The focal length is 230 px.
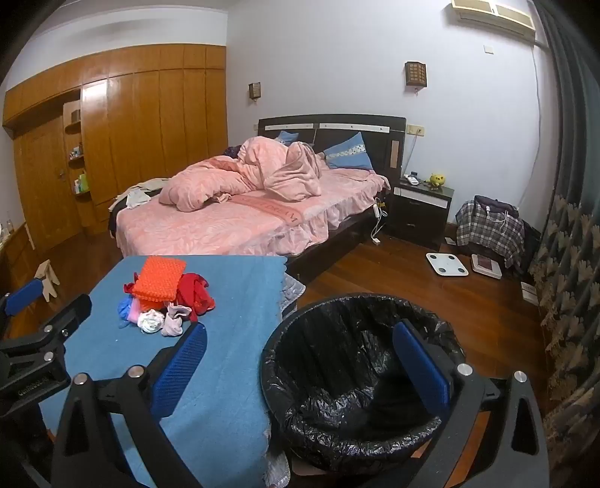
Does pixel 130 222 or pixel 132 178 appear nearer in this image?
pixel 130 222

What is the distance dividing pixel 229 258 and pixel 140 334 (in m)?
0.33

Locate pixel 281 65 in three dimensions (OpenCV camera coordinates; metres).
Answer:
(-0.228, -2.393, 2.155)

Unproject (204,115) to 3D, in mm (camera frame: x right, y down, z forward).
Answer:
(-1471, -2181, 2846)

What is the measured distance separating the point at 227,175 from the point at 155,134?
2258 millimetres

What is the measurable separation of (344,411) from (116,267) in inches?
31.78

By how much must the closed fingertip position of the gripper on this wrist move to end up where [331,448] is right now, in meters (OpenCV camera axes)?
(0.036, 0.190, 0.072)

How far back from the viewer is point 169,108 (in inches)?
93.25

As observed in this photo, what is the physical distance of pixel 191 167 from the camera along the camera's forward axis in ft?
4.75

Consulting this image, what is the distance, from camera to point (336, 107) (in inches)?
79.88

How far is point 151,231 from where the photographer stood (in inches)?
36.96

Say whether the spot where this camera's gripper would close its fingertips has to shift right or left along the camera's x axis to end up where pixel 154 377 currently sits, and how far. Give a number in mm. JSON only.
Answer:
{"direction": "left", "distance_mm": 59}

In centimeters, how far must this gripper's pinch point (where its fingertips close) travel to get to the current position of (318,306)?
32.8

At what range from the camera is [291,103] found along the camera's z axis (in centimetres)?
234.3

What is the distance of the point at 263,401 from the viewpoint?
0.30 meters

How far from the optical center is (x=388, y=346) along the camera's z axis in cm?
46.4

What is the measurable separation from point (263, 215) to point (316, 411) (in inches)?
34.79

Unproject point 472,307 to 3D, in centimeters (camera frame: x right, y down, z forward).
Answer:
(104.3, 30.8, 108.6)

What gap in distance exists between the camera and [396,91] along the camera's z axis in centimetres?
157.4

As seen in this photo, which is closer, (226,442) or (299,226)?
(226,442)

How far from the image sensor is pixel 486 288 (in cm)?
120.9

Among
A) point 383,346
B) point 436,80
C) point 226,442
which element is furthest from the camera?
point 436,80

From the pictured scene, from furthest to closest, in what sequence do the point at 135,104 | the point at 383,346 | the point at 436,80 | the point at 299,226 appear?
the point at 135,104, the point at 436,80, the point at 299,226, the point at 383,346

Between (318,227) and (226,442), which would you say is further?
(318,227)

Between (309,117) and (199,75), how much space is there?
2.02 m

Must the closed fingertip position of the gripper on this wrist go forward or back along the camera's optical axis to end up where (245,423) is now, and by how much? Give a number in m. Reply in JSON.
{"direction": "forward", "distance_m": 0.129}

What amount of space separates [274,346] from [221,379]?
4.25 inches
